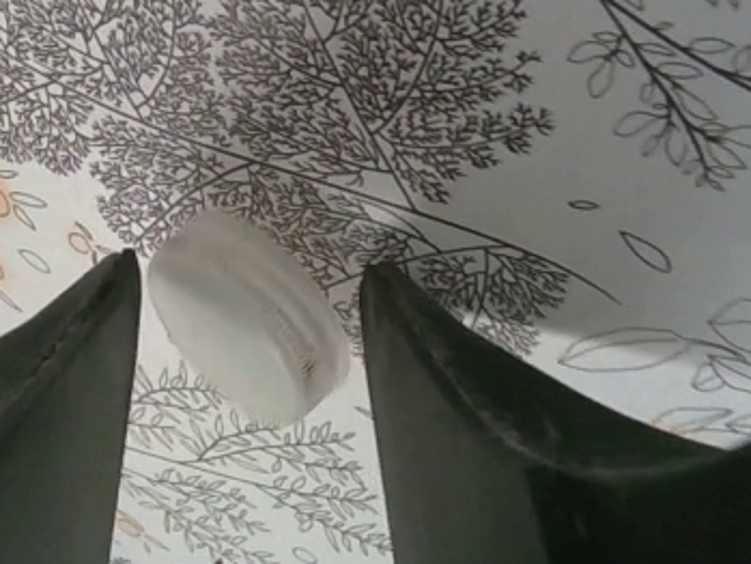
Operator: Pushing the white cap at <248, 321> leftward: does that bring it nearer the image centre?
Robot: No
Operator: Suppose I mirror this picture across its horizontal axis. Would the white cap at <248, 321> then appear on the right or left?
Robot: Left
